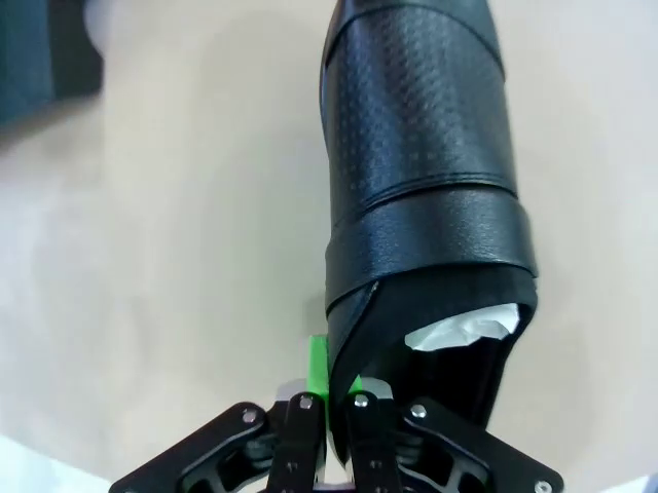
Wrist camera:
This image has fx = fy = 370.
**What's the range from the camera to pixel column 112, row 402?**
Somewhere near 29.9 cm.

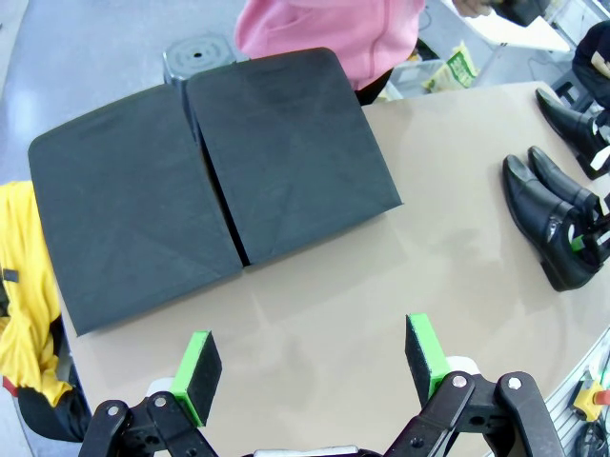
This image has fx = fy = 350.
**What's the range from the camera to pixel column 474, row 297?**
Somewhere near 48.1 cm.

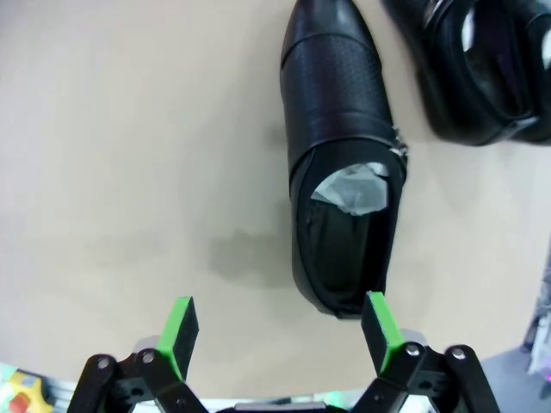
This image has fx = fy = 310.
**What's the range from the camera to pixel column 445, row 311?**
Somewhere near 30.7 cm.

